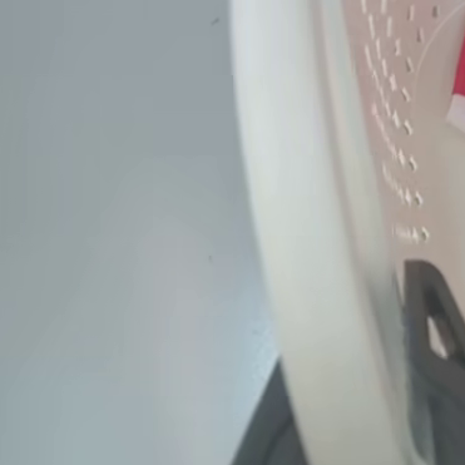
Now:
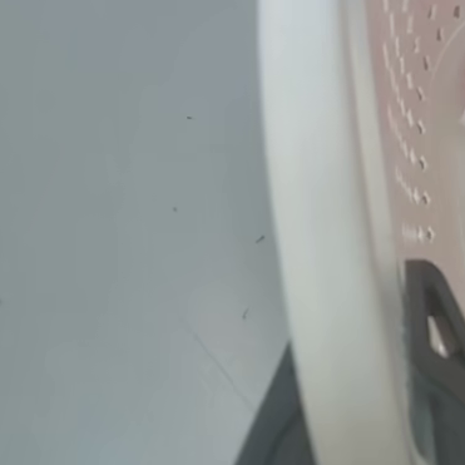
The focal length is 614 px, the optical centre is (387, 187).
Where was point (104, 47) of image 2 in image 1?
out of view
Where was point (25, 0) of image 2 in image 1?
out of view
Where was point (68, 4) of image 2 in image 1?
out of view
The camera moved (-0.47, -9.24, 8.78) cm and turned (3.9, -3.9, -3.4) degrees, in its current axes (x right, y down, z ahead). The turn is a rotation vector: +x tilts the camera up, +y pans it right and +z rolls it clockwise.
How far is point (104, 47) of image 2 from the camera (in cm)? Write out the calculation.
Same point in image 1: out of view, so can't triangulate
Estimated depth ≈ 23.8 cm
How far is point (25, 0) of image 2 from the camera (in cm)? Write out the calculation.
Same point in image 1: out of view, so can't triangulate
Estimated depth ≈ 24.0 cm
